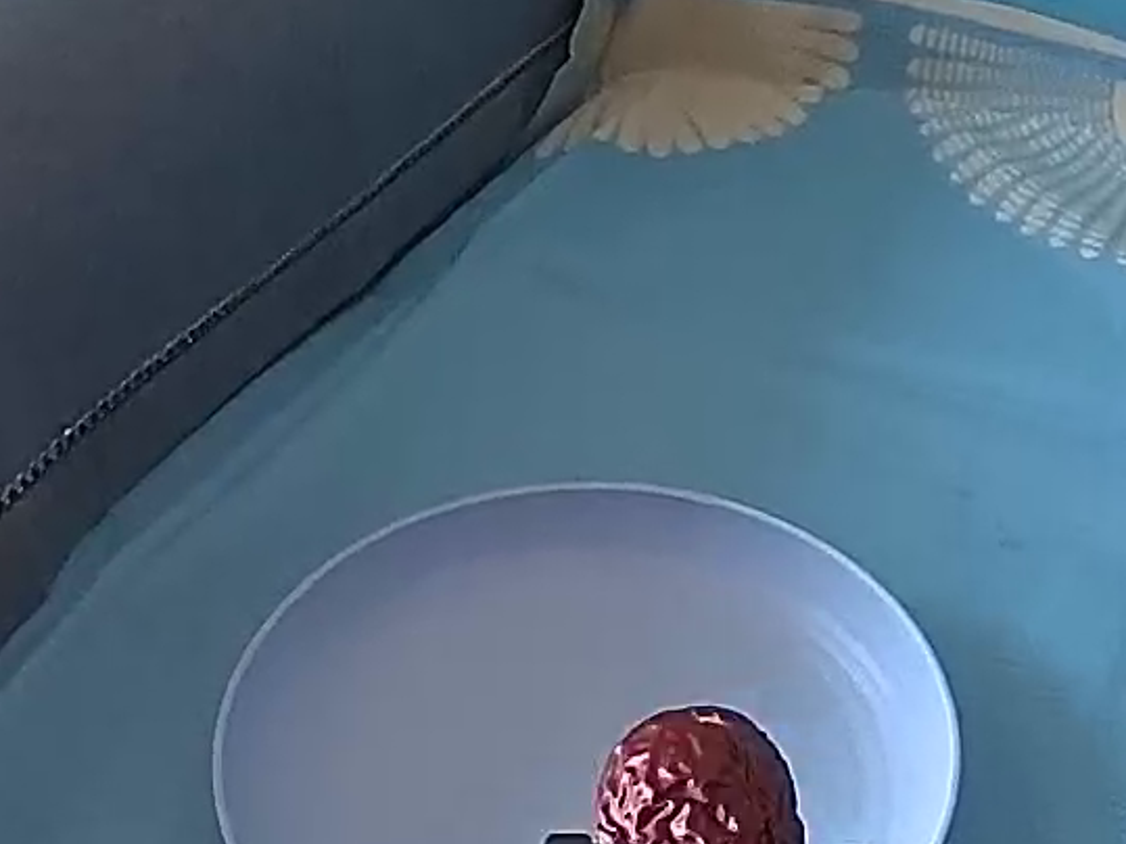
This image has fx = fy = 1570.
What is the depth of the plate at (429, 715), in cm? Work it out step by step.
True span ≈ 19.9 cm
Opposite edges: (216, 737), (943, 678)
Span in the image = √((943 - 216)² + (737 - 678)²) = 729 px
Distance = focal length × true span / span in the image = 1570 × 19.9 / 729 = 42.9 cm
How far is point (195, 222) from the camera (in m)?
0.517
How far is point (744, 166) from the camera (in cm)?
69.2
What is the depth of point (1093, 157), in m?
0.682
